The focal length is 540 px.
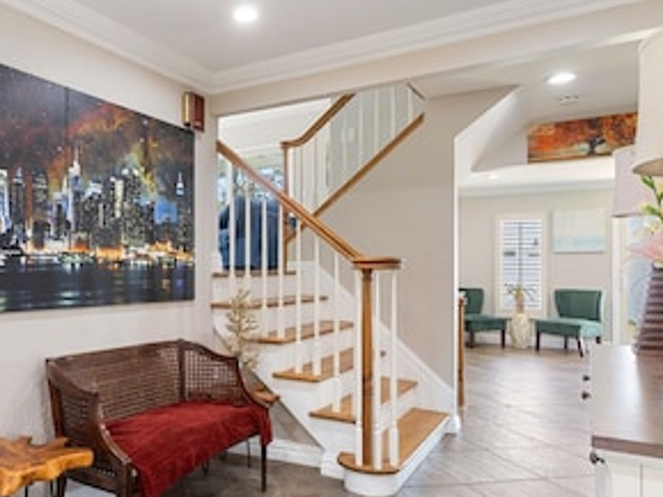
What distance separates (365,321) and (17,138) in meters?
1.99

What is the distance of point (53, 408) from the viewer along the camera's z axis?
2.18 metres

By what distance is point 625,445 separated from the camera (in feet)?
3.92

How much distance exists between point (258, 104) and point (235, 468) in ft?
7.50

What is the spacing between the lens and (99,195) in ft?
8.28

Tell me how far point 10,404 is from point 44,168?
1.07 meters

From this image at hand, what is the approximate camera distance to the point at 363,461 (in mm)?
2995

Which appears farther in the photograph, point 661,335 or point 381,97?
point 381,97

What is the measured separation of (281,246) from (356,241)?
3.80ft

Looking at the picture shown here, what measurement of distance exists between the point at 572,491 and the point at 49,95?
3371mm

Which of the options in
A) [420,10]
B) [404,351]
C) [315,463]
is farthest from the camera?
[404,351]

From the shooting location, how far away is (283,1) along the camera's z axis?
2598 mm

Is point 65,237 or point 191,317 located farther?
point 191,317

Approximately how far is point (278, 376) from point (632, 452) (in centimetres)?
234

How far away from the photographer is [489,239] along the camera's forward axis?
375 inches

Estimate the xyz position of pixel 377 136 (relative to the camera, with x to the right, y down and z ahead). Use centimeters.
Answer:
(28, -93, 483)

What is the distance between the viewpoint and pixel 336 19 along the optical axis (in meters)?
2.85

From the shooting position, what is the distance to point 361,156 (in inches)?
192

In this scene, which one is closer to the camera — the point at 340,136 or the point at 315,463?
the point at 315,463

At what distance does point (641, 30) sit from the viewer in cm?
280

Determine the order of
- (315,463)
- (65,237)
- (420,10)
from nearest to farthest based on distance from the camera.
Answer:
1. (65,237)
2. (420,10)
3. (315,463)

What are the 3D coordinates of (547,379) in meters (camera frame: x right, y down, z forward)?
(2.17, 1.46, 6.68)

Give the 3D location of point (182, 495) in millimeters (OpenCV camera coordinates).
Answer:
(-815, 1327, 2726)
